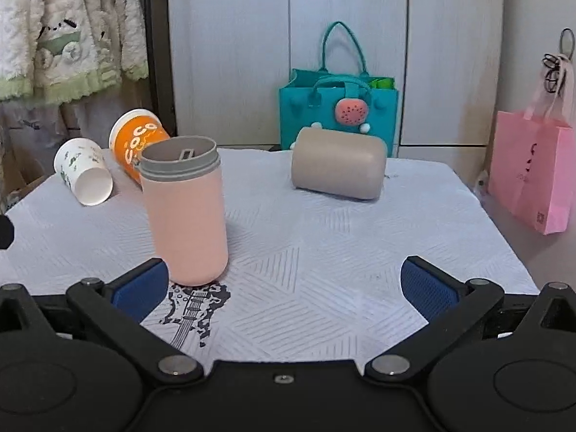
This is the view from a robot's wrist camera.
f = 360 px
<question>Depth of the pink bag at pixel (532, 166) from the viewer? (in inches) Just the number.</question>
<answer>29.9</answer>
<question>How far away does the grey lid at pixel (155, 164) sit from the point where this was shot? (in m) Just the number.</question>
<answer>0.238</answer>
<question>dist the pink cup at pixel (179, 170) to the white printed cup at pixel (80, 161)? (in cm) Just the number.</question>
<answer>23.5</answer>
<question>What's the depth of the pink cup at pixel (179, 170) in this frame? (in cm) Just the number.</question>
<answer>23.8</answer>
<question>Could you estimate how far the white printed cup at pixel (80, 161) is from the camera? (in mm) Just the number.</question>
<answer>392</answer>
